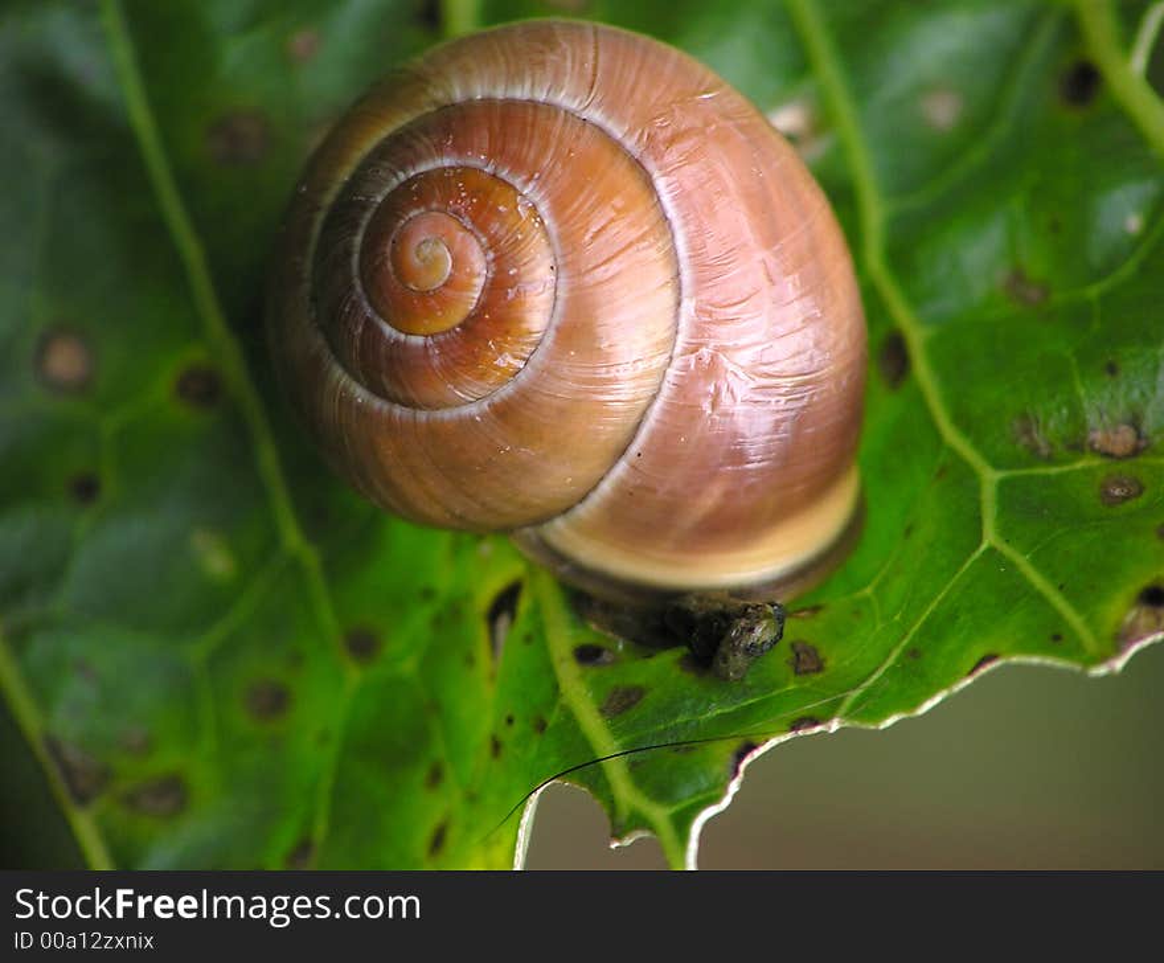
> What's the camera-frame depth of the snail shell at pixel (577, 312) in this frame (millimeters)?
Roughly 57mm.
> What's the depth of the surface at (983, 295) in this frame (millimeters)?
Roughly 64mm.
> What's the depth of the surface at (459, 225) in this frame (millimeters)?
Roughly 56mm.
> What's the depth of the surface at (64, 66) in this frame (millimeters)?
Roughly 66mm.
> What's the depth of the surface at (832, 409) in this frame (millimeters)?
Roughly 60mm.
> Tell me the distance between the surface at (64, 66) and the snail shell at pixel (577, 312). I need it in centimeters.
The distance is about 2.3cm.
